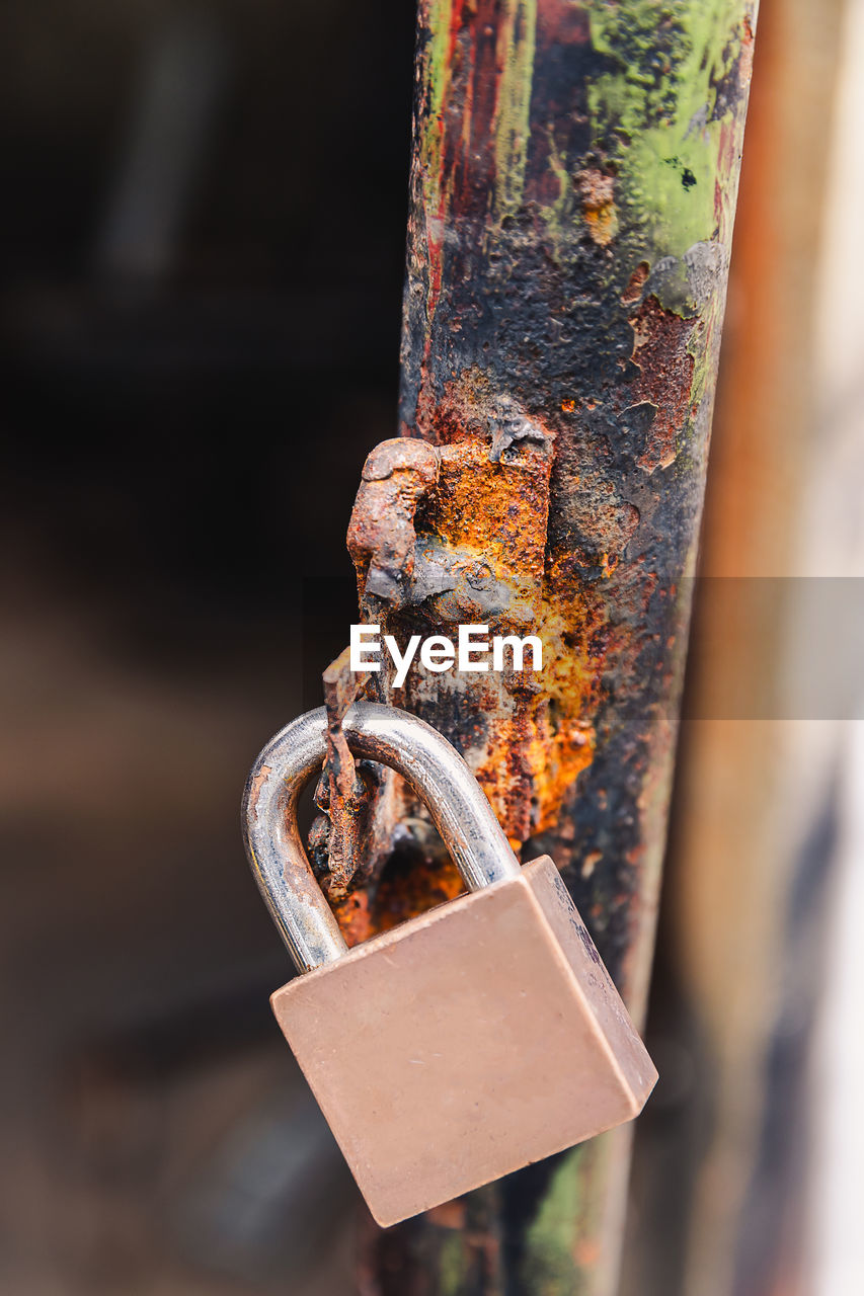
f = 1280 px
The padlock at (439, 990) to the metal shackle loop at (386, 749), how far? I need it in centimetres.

3.5

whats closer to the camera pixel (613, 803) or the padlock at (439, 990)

padlock at (439, 990)

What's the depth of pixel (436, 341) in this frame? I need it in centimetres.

20.0

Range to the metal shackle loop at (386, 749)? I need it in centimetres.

18.6

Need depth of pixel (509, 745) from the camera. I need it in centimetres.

21.0

